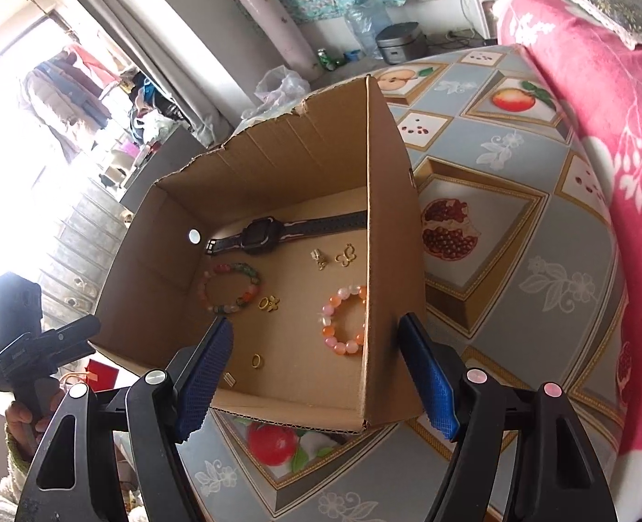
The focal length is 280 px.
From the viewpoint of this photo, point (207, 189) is 310 millimetres away.
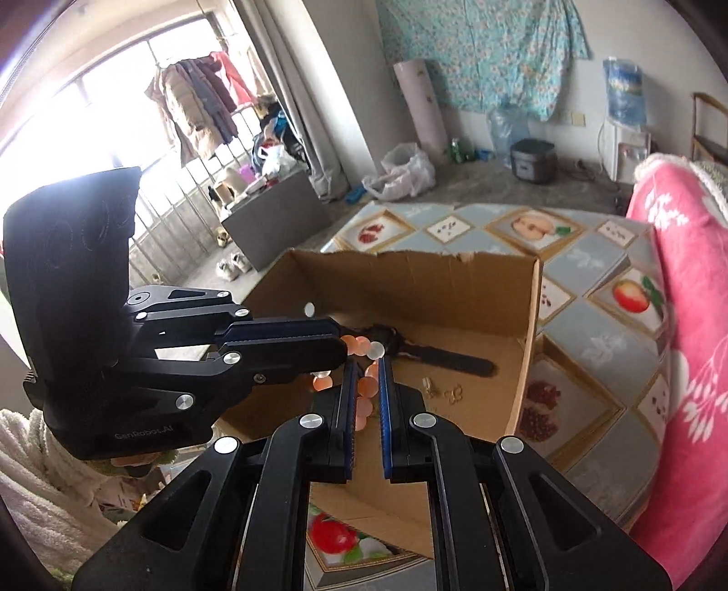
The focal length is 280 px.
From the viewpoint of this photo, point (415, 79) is 1385 millimetres away.
